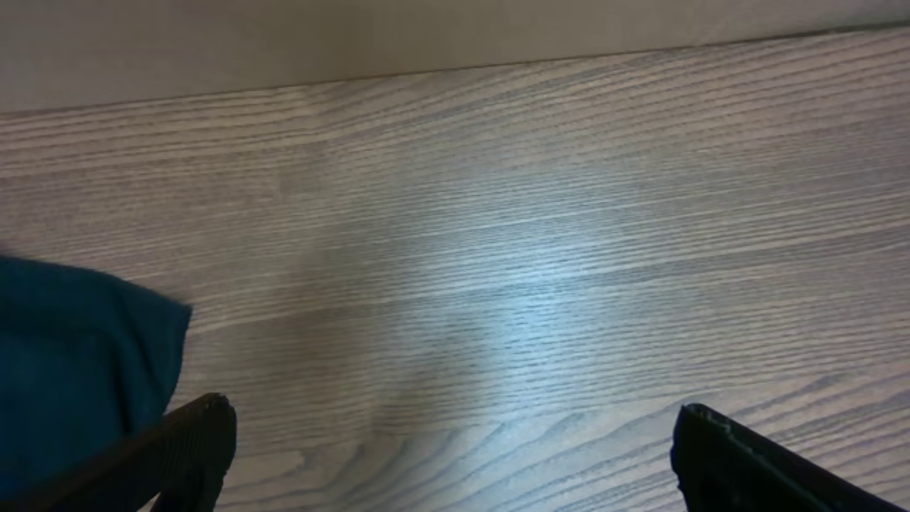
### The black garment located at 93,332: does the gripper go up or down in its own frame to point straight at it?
You'd move down.

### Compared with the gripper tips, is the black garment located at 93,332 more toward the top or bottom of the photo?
The black garment located at 93,332 is nearer the top of the photo than the gripper tips.

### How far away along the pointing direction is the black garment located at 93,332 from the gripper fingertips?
Estimated 170 mm.

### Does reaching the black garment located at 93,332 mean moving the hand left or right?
It's left for the black garment located at 93,332.

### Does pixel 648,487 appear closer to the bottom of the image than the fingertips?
Yes.

